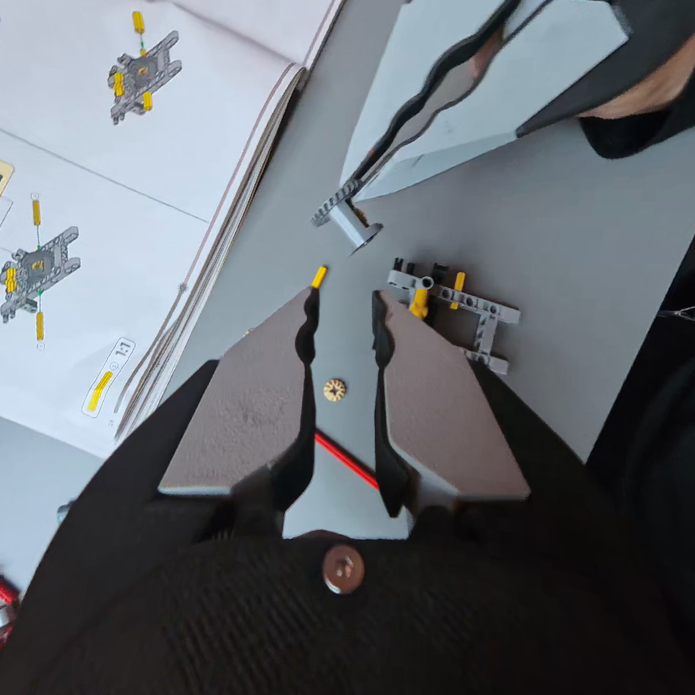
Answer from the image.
**Question:** What's the camera's distance to the surface at (62, 507)? A rough figure will do.
**Answer:** 20 cm

**Question:** Estimate how far from the lens the surface at (136, 14) is. A rough figure will do.
**Answer:** 20 cm

**Question:** Say how far the surface at (462, 398) is from the surface at (136, 14). A rough figure will do.
**Answer:** 29 cm

**Question:** What depth does the camera see the surface at (482, 270) at? A rough figure will do.
**Answer:** 22 cm

**Question:** Tell which is farther away: the surface at (462, 398) or the surface at (625, 659).
**Answer:** The surface at (462, 398)

**Question:** Order the surface at (155, 283) and the surface at (532, 496) by distance to the camera: which is closest?
**Answer:** The surface at (532, 496)

**Question:** how far apart the surface at (625, 659) and the surface at (155, 283)
A rough figure will do.
**Answer:** 23 cm

